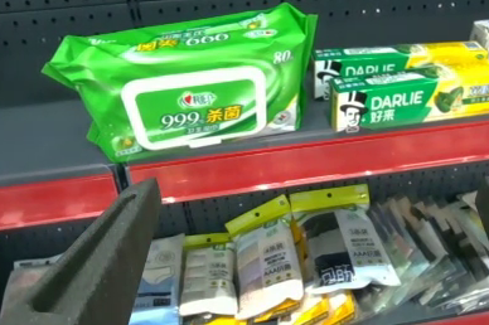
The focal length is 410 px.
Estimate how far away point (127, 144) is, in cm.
37.5
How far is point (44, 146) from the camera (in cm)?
41.2
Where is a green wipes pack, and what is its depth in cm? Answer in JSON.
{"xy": [185, 87], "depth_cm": 34.5}
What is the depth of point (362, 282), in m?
0.834
